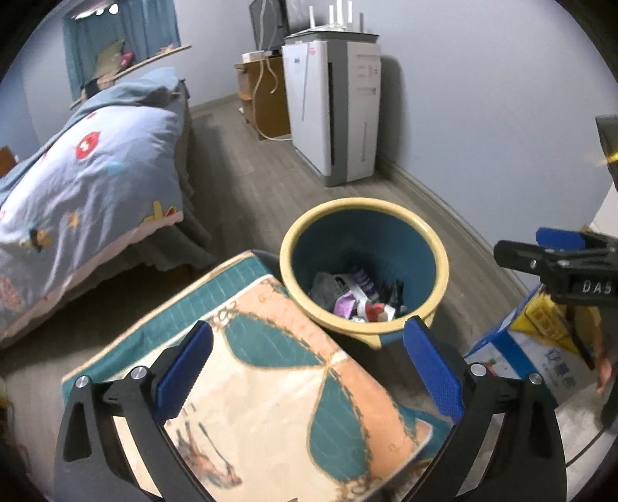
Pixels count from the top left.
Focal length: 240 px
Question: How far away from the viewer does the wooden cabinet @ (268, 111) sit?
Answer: 1.153 metres

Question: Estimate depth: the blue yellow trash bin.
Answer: 0.456 metres

